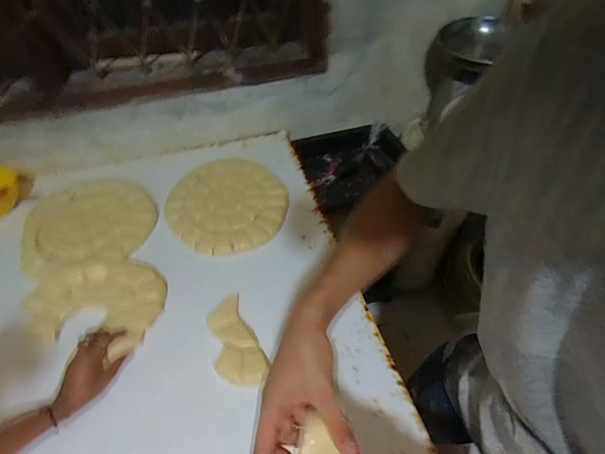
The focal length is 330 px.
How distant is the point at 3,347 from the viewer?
0.647 m

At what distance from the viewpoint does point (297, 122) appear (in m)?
1.057

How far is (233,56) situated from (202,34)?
0.091 meters

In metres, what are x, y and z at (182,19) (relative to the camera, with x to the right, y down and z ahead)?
(-0.268, -0.463, 0.738)

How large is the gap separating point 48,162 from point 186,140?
1.283 feet

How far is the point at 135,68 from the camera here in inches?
31.72

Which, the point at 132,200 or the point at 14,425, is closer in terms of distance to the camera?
the point at 14,425

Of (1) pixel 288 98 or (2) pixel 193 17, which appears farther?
(1) pixel 288 98

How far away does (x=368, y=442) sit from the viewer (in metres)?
0.496

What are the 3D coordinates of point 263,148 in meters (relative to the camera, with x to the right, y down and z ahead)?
(-0.118, -0.237, 1.003)

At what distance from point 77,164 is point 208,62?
1.588 ft

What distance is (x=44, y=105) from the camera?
2.649 feet

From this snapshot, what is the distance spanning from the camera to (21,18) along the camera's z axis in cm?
72.7

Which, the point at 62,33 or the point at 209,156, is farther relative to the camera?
the point at 209,156

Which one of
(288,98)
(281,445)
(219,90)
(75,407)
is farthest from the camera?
(288,98)

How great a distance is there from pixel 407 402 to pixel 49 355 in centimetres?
63.2

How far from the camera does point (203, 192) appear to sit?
81.2cm

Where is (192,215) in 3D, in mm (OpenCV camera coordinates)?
(-256, -28, 770)

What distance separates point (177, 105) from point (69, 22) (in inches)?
10.49

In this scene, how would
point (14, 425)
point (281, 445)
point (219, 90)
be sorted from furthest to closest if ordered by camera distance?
point (219, 90) → point (14, 425) → point (281, 445)

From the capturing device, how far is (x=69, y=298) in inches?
25.74

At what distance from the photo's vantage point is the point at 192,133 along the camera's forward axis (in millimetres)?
926

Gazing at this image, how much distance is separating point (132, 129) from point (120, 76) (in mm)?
130
